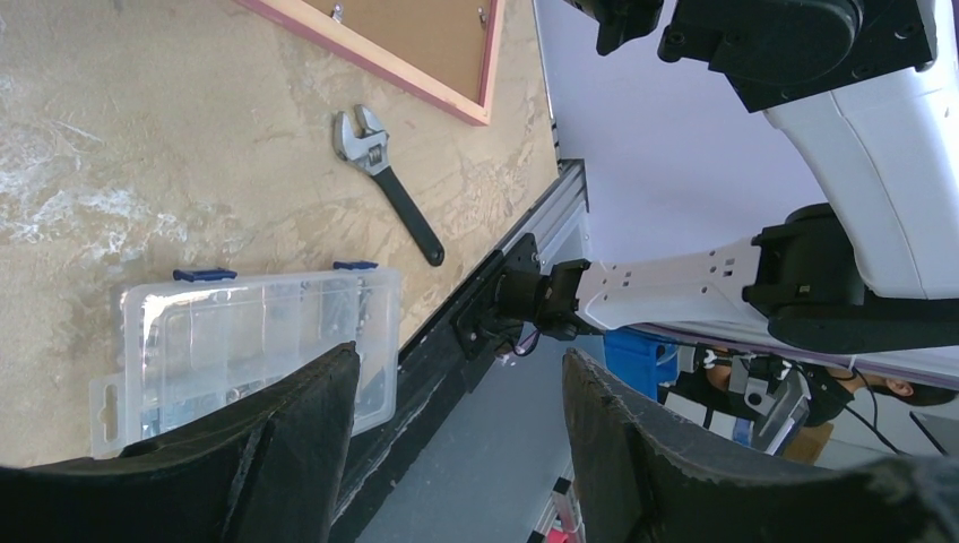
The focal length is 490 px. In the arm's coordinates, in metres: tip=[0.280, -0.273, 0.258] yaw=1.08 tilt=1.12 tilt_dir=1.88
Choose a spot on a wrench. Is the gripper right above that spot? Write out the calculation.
Wrench: at (361, 149)
Spot straight below the gripper: (162, 289)
Error right in the image ~ 0.169 m
Error up in the image ~ 0.091 m
Image right, in the arm's axes = (cos(yaw), sin(yaw)) = (cos(1.08), sin(1.08)) = (0.471, 0.882)
Image up, in the arm's axes = (-sin(yaw), cos(yaw)) = (-0.882, 0.471)
Move = error right * image right + error up * image up = 0.169 * (0.471, 0.882) + 0.091 * (-0.882, 0.471) = (-0.001, 0.192) m
New position = tip + move = (0.280, -0.273) + (-0.001, 0.192) = (0.279, -0.081) m
Length of the move = sqrt((-0.001)**2 + 0.192**2) = 0.192 m
Lined up (within 0.02 m)? 0.192 >= 0.02, so no
